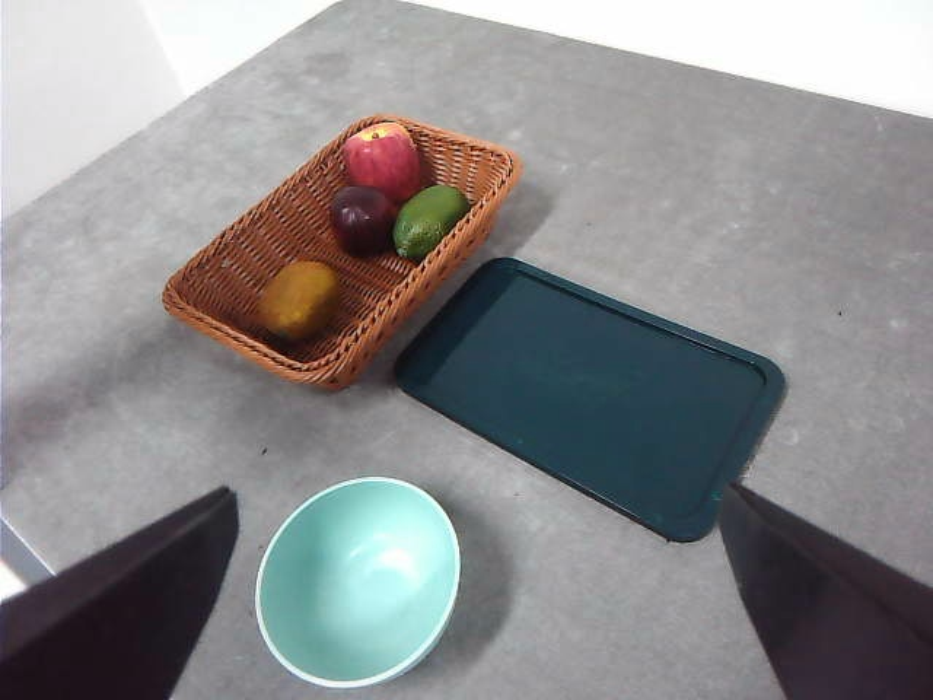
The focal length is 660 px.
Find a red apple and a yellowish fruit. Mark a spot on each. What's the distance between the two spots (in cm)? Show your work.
Red apple: pixel (382, 158), depth ≈ 59.5 cm
Yellowish fruit: pixel (299, 299), depth ≈ 52.9 cm
Offset in the image plane ≈ 14.5 cm
Depth offset = 59.5 - 52.9 = 6.6 cm
Straight-line distance = √(offset in the image plane² + depth offset²) = √(14.5² + 6.6²) = 15.9 cm
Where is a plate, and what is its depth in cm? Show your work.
Location: (592, 388)
Opposite edges: (448, 301), (747, 465)
Apparent size = √((747 - 448)² + (465 - 301)²) = 341 px
Actual size ≈ 26.9 cm
Depth = focal length × actual size / apparent size = 660 × 26.9 / 341 = 52.1 cm
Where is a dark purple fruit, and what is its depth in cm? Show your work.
Location: (362, 216)
Opposite edges: (360, 255), (366, 187)
Apparent size = √((366 - 360)² + (255 - 187)²) = 68 px
Actual size ≈ 6.0 cm
Depth = focal length × actual size / apparent size = 660 × 6.0 / 68 = 58.2 cm
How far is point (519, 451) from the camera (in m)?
0.472
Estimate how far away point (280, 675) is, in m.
0.410
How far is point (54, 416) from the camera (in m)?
0.551
